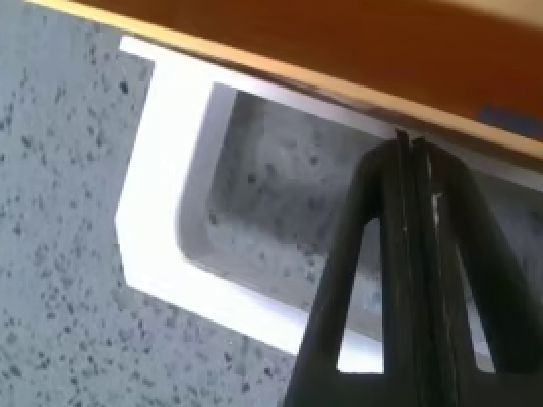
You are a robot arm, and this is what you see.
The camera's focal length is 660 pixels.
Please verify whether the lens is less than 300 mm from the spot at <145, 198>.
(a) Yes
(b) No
a
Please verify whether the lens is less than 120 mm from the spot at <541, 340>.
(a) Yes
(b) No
a
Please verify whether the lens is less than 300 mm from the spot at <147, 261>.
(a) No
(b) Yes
b
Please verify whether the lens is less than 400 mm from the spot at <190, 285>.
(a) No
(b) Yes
b
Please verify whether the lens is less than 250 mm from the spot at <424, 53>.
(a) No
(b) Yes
b
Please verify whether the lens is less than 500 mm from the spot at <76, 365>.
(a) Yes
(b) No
a
